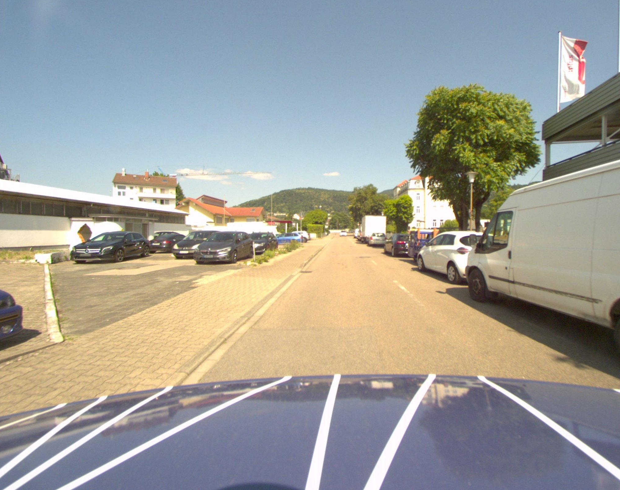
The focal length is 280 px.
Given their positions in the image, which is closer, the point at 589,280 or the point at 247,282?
the point at 589,280

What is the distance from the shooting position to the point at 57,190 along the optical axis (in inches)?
933

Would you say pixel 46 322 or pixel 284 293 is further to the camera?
pixel 284 293

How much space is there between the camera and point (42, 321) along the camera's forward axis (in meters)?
5.64

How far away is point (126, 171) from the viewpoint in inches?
2934

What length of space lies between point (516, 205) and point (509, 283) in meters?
1.37

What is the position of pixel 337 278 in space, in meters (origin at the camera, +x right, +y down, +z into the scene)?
(1.03, 1.17, 10.00)

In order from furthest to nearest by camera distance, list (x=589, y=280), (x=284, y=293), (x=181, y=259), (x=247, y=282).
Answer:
1. (x=181, y=259)
2. (x=247, y=282)
3. (x=284, y=293)
4. (x=589, y=280)

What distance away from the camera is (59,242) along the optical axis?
2011 centimetres

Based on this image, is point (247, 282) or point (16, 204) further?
point (16, 204)

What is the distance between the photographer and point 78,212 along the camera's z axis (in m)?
21.7

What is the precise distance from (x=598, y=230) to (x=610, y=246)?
0.26 m

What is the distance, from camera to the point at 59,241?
20072 mm

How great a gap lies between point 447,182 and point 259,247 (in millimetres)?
12910

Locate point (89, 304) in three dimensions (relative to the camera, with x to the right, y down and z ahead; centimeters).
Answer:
(-500, 135, 706)

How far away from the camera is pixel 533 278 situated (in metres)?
3.95

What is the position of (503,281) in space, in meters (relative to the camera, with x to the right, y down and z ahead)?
(3.47, 0.65, 4.69)

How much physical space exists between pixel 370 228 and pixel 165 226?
71.8 ft

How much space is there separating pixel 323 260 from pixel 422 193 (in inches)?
2651

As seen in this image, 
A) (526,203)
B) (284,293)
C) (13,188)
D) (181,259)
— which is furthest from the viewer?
(13,188)

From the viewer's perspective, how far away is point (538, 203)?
13.1 ft

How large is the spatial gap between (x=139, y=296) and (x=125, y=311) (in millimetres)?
1277

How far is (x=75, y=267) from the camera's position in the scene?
14027 millimetres
